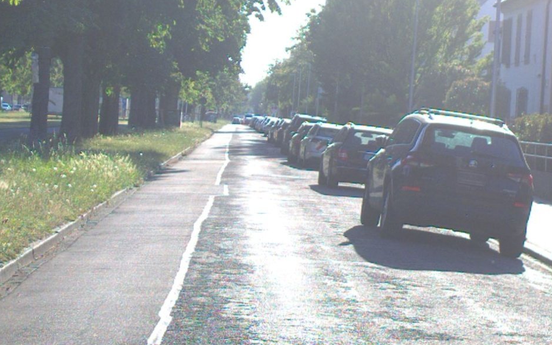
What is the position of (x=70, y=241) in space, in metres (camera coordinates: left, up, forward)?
(2.42, -0.81, 23.72)

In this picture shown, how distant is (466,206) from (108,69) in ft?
142

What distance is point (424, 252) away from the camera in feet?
80.2

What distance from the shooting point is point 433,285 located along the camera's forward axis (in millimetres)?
19559

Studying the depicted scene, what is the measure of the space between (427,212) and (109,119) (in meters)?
47.8

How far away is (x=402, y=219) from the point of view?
2545 cm

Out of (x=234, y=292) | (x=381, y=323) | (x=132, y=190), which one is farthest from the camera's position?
(x=132, y=190)

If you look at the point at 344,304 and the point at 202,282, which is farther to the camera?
the point at 202,282

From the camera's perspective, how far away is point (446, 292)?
62.2 feet

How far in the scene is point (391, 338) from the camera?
14564mm

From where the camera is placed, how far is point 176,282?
1912cm

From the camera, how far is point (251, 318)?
15.8 meters

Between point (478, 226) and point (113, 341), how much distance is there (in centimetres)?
1156

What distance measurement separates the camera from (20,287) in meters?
18.2

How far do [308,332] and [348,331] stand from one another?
0.31 metres

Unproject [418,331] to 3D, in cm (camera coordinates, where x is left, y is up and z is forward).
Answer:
(-109, -121, 1544)

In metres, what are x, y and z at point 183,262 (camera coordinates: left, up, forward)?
(0.99, -0.96, 21.54)

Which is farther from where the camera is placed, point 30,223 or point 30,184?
point 30,184

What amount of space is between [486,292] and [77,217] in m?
9.09

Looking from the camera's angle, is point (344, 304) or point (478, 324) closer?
point (478, 324)

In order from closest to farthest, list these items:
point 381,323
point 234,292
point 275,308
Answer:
point 381,323 < point 275,308 < point 234,292

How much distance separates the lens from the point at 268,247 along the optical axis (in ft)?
78.3

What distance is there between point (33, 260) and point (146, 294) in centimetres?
255
